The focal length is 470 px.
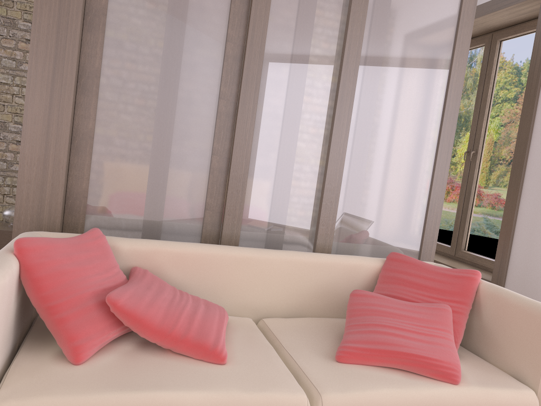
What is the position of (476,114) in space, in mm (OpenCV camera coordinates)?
(2049, -881, 4666)

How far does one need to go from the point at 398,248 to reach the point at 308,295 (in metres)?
0.74

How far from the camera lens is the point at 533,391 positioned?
189 cm

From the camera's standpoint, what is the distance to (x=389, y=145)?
2730 mm

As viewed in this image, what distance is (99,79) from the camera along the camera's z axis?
2.31 metres

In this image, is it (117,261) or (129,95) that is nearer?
(117,261)

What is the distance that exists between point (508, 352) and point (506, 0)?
3184mm

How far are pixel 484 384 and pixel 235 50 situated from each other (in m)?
1.95

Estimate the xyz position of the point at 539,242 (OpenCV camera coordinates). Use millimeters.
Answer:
(1974, 293, 3443)

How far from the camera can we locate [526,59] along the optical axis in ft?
13.7

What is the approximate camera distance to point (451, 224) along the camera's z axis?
4.86 m

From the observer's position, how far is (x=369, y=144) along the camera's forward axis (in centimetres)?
269

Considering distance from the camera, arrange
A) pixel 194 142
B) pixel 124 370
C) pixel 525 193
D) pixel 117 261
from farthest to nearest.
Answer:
pixel 525 193, pixel 194 142, pixel 117 261, pixel 124 370

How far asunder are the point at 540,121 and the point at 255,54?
7.82 ft

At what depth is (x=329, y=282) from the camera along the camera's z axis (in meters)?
2.43

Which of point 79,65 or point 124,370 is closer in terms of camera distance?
point 124,370

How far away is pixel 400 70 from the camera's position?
2693mm

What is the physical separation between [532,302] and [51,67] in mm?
2375

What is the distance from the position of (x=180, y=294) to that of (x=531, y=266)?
9.03 feet

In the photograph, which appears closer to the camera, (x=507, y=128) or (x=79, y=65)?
(x=79, y=65)

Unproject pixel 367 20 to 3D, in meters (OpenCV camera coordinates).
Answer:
(0.54, -1.01, 2.60)

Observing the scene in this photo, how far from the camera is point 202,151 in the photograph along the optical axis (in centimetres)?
251

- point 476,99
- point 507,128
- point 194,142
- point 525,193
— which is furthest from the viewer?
point 476,99
